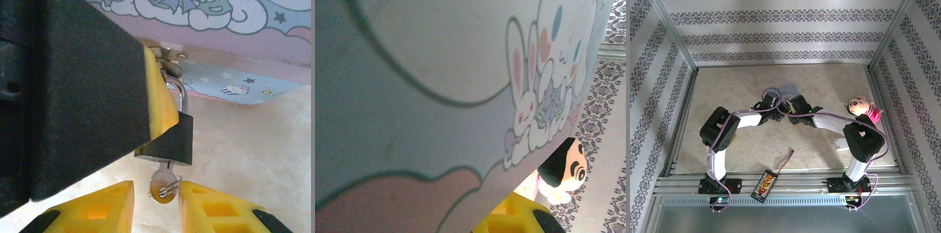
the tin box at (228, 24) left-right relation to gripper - Right
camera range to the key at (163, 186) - 3.7 inches
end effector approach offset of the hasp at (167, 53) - 1.1 inches
